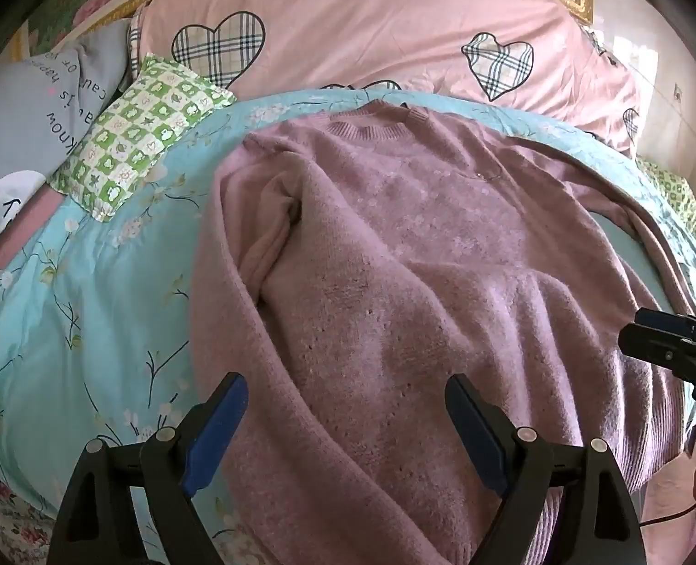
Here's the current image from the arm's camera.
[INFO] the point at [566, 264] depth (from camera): 22.4 cm.
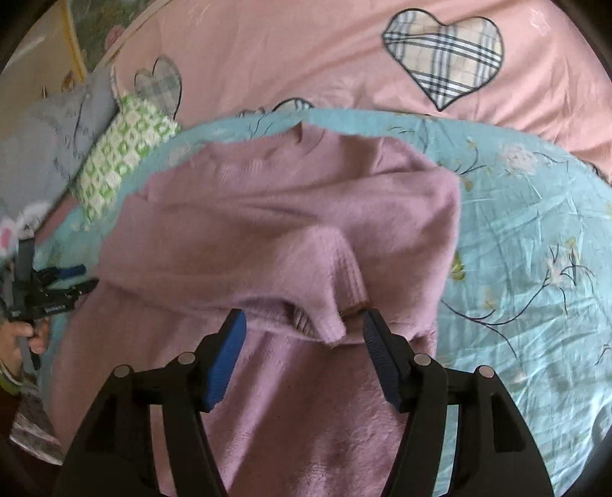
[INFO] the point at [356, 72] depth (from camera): 28.0 cm.
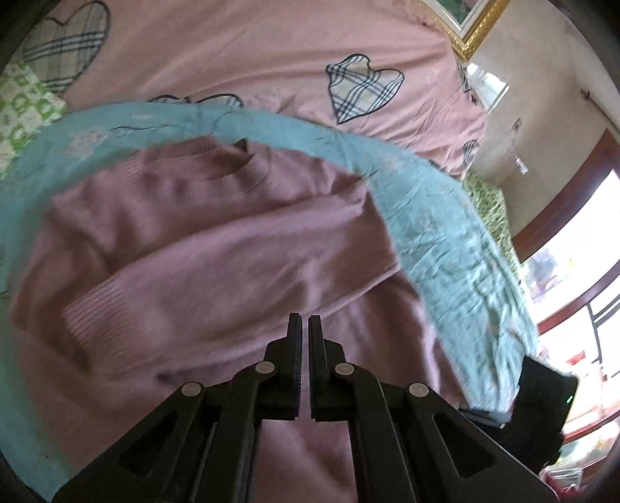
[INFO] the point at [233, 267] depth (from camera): 23.4 cm.
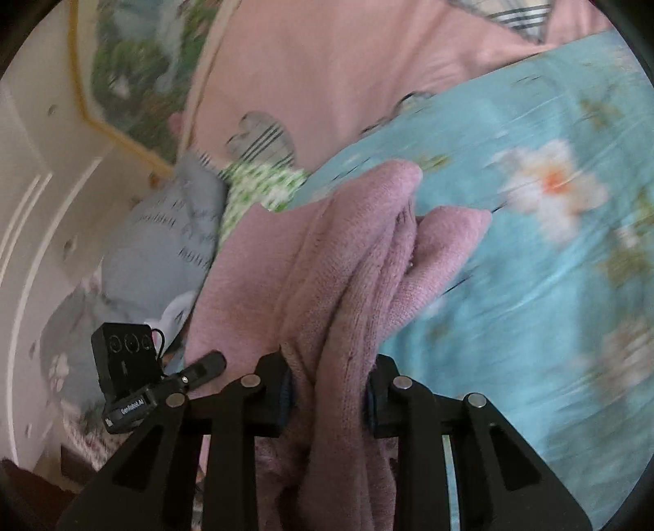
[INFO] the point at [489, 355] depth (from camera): 14.5 cm.
